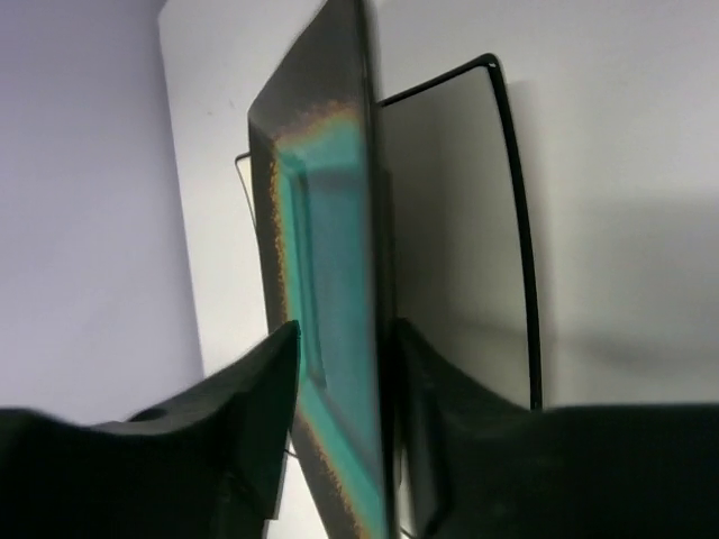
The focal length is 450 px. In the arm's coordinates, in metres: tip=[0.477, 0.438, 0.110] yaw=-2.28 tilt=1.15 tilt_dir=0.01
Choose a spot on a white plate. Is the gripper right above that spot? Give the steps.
White plate: pixel (462, 225)
Spot straight below the gripper: (464, 310)
Gap right in the image ~ 0.000 m
Gap up in the image ~ 0.034 m
Image right, in the arm's axes = (cos(yaw), sin(yaw)) = (cos(-2.28), sin(-2.28)) = (-0.651, -0.759)
Image up, in the arm's axes = (-sin(yaw), cos(yaw)) = (0.759, -0.651)
Move = gap right * image right + gap up * image up = 0.000 * (-0.651, -0.759) + 0.034 * (0.759, -0.651) = (0.026, -0.022) m
New position = tip + move = (0.477, 0.438) + (0.026, -0.022) = (0.503, 0.416) m
Distance to move = sqrt(0.026**2 + (-0.022)**2) = 0.034 m
Lined up (within 0.02 m)? 0.034 >= 0.02, so no
